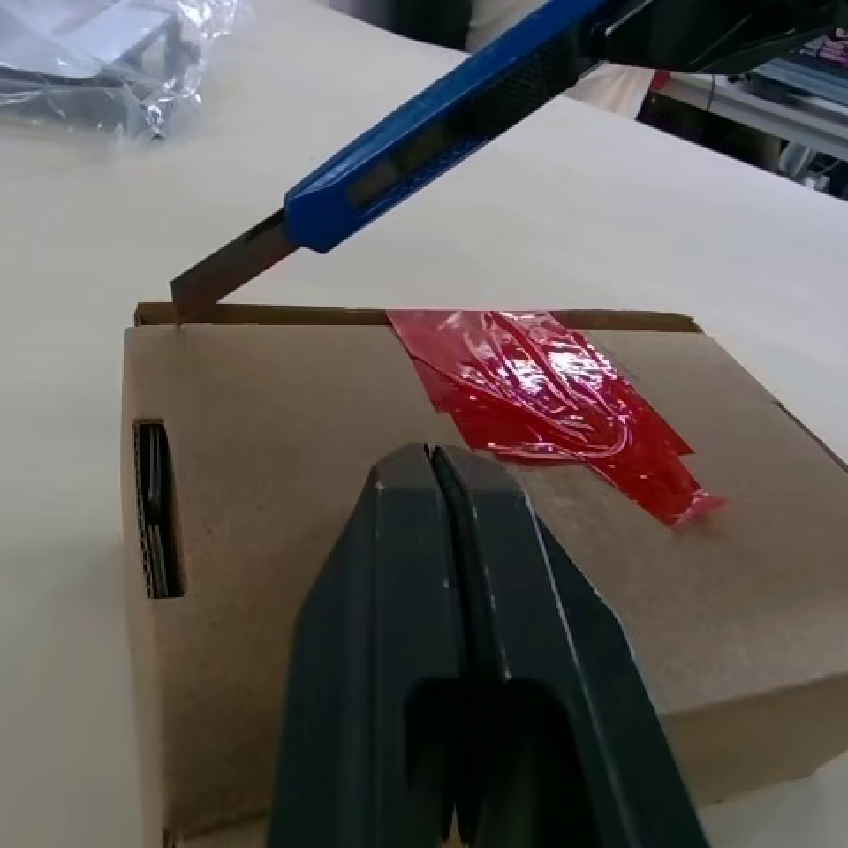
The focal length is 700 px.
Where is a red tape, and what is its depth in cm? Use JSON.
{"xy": [529, 393], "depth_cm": 14.2}
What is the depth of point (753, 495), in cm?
13.1
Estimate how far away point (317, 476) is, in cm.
10.9
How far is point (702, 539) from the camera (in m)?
0.118
